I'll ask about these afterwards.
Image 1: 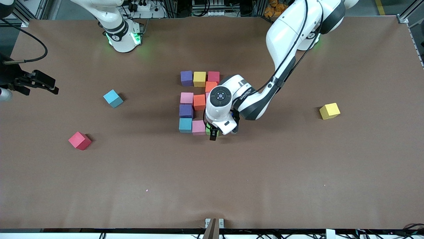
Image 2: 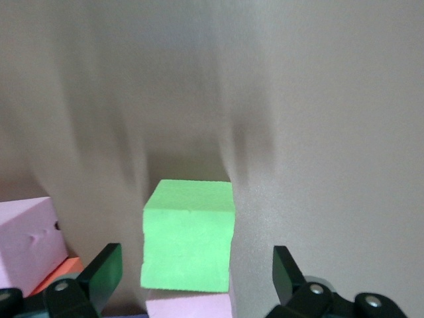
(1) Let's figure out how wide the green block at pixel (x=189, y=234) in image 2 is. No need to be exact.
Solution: 5 centimetres
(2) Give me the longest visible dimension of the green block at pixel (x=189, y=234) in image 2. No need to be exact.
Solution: 8 centimetres
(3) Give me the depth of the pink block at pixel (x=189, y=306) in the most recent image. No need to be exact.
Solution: 17 centimetres
